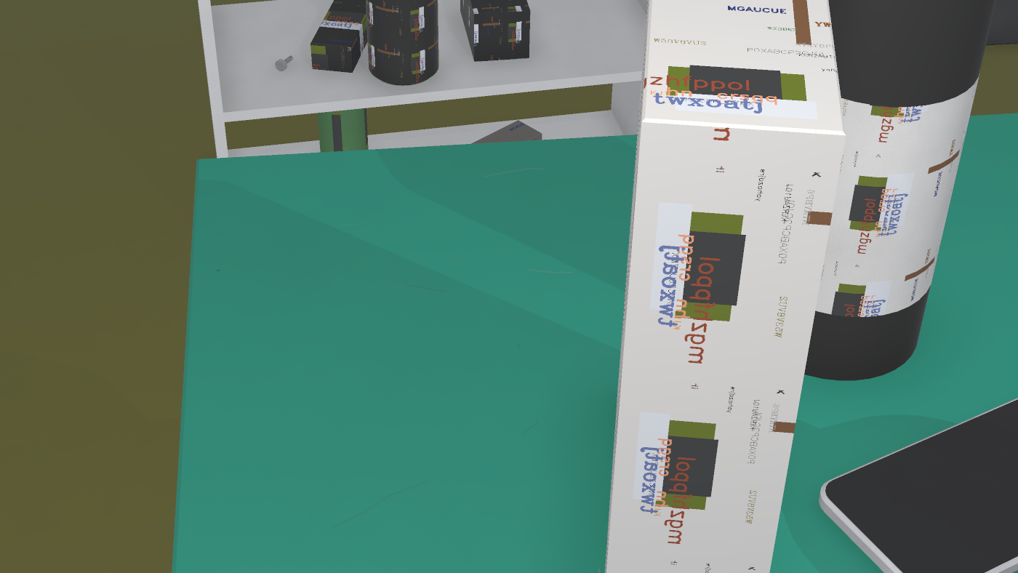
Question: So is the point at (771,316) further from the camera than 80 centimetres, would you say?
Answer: no

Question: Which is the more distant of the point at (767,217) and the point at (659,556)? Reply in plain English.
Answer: Ranking the point at (767,217) and the point at (659,556) by depth, the farther comes out as the point at (659,556).

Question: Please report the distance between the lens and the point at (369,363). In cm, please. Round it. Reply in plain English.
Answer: From the viewpoint of this photo, the point at (369,363) is 76 centimetres away.

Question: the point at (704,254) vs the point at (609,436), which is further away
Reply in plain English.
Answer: Looking at the point at (704,254) and the point at (609,436), the one further back is the point at (609,436).

